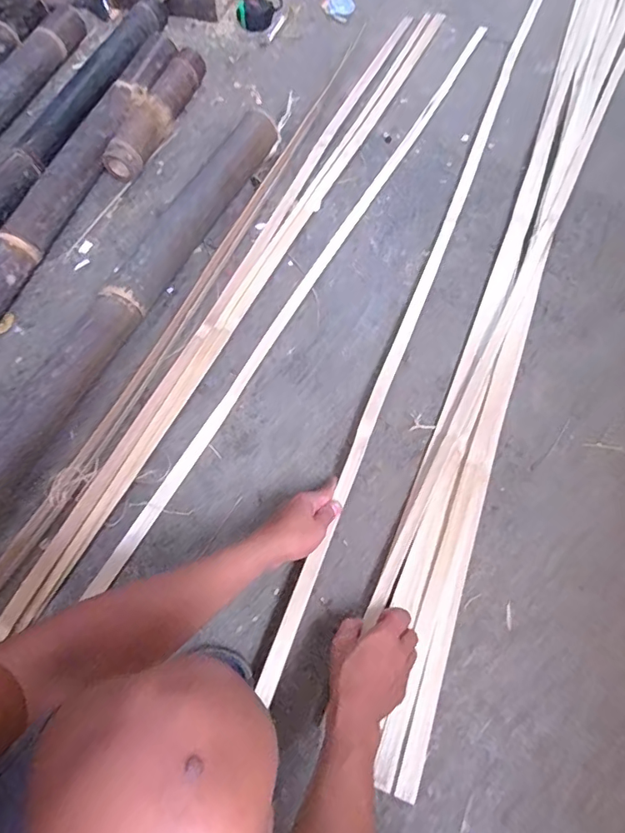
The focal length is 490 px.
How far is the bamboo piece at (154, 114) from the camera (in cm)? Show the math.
Edges: (196, 51), (113, 175)
True span ~ 30.2 cm
Span in pixels = sqrt((196 - 113)**2 + (175 - 51)**2) = 149 px
Distance from the camera = focal length * true span / span in pixels = 490 * 30.2 / 149 = 99.3 cm
